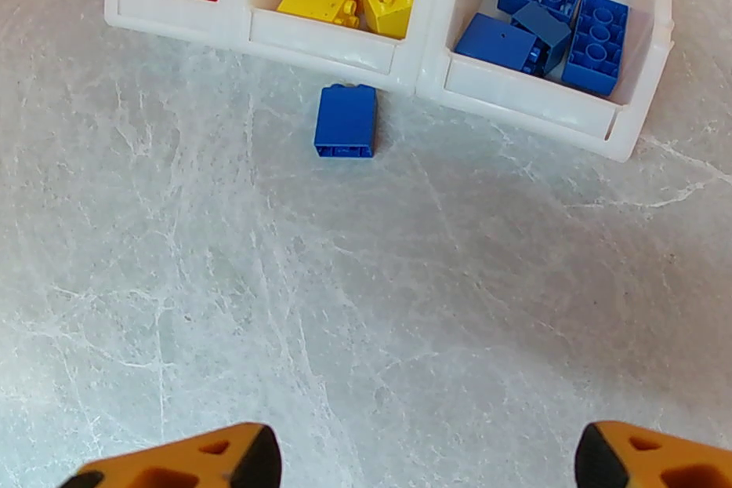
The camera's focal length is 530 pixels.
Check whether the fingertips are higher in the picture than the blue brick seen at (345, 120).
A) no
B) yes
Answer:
A
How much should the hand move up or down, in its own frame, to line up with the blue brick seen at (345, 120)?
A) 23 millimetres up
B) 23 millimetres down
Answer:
B
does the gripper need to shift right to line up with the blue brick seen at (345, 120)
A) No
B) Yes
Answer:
A
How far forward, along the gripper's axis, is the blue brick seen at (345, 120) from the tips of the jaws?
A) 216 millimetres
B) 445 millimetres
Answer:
A
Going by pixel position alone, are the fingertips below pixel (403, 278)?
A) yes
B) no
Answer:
A
